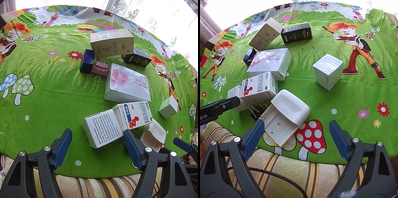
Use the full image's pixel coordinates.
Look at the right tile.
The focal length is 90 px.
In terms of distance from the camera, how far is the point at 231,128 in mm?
180

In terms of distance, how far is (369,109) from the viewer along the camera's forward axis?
13.3 cm

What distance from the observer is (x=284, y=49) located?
0.177m

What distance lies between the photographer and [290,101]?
0.146 meters

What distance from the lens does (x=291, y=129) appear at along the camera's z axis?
143 mm

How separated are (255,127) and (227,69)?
326 millimetres

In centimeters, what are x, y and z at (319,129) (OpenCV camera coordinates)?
(3.4, 5.0, 14.4)

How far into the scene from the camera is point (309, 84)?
0.578 ft

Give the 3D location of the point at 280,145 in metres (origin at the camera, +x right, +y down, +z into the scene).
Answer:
(-0.030, 0.077, 0.141)

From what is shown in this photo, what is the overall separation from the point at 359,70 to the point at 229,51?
55.5 centimetres

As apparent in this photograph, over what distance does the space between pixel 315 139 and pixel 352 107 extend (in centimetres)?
8.3

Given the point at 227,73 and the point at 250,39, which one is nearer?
the point at 227,73

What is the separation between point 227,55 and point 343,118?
531mm

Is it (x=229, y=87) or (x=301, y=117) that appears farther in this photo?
(x=229, y=87)

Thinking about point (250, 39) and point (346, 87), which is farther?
point (250, 39)

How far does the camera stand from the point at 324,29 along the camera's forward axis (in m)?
0.236

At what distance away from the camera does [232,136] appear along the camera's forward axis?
16.4 centimetres
